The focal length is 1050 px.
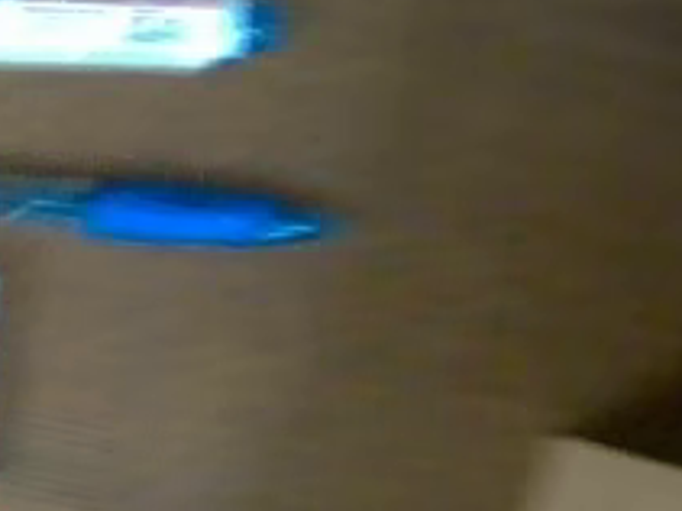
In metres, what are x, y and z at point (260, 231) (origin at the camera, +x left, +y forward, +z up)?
(0.019, 0.248, 0.005)

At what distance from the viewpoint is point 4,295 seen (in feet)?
0.80

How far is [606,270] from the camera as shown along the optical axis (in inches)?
10.60

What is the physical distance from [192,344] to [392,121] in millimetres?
71

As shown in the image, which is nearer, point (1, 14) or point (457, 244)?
point (1, 14)

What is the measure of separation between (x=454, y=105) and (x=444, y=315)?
50mm

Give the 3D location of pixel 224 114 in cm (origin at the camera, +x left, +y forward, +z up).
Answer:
(2.8, 25.6, 3.3)

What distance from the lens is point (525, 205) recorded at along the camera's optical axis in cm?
26.7

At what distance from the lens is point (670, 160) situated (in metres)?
0.27

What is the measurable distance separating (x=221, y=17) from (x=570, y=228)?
9.7 centimetres

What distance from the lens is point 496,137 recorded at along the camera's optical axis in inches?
10.50

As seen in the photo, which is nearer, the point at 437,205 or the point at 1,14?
the point at 1,14

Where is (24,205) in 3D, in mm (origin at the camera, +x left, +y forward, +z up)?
(75, 244, 12)

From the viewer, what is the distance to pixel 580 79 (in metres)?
0.27

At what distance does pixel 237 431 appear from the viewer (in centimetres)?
25.2

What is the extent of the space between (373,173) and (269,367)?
0.05m

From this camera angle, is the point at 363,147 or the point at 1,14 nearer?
the point at 1,14

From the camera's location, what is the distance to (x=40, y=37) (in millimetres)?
236

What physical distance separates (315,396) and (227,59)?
0.269 ft

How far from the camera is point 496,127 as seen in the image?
267 mm
